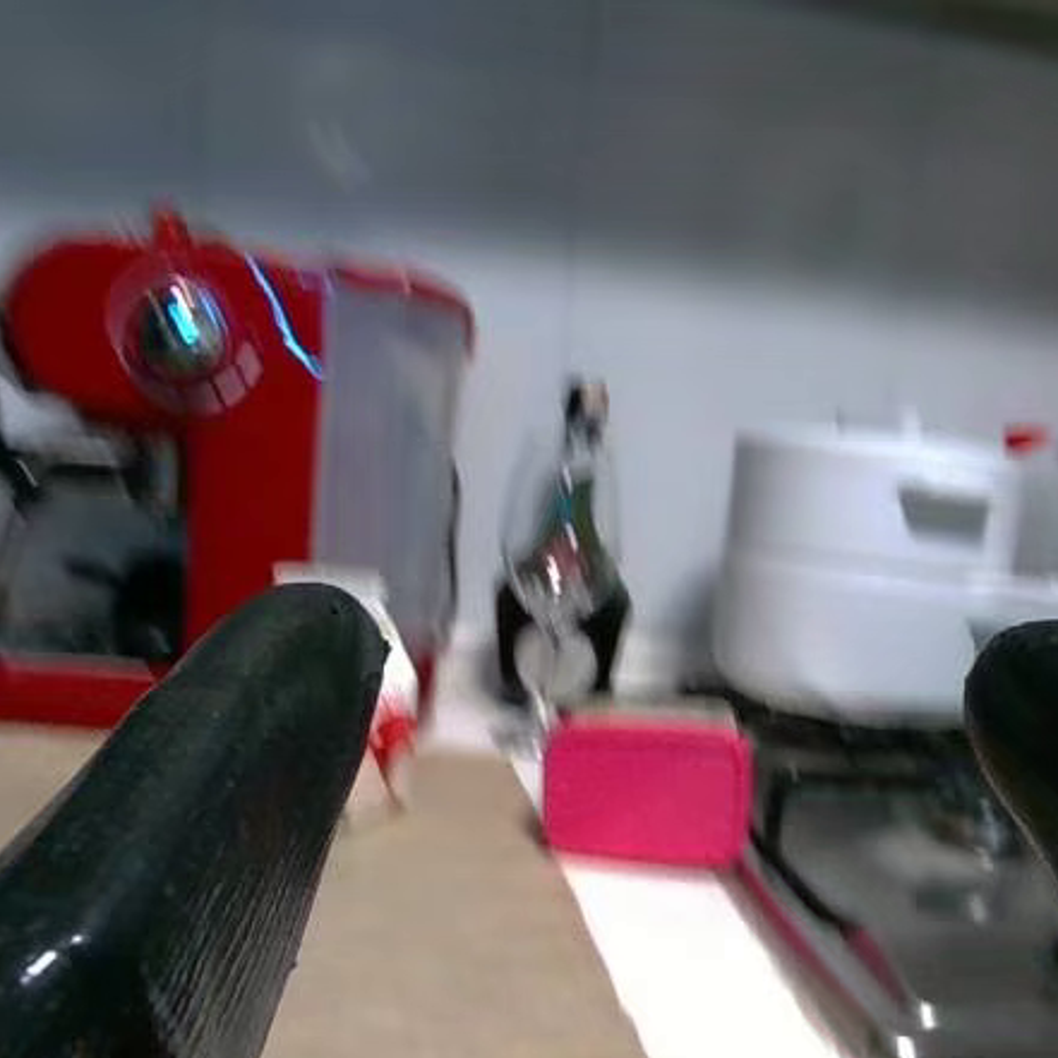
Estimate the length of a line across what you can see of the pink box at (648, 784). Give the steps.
Physical size ≈ 9.2 cm
Edges: (546, 778), (749, 791)
Size in the image = √((749 − 546)² + (791 − 778)²) = 203 px
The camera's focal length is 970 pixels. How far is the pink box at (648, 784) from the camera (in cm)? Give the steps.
Distance from the camera = focal length × physical size ÷ size in the image = 970 × 9.2 ÷ 203 = 44.0 cm
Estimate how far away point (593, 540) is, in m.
0.691
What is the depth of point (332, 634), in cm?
9.0
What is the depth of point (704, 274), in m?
0.812
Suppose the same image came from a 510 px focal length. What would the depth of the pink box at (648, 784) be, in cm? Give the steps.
Distance from the camera = focal length × physical size ÷ size in the image = 510 × 9.2 ÷ 203 = 23.1 cm
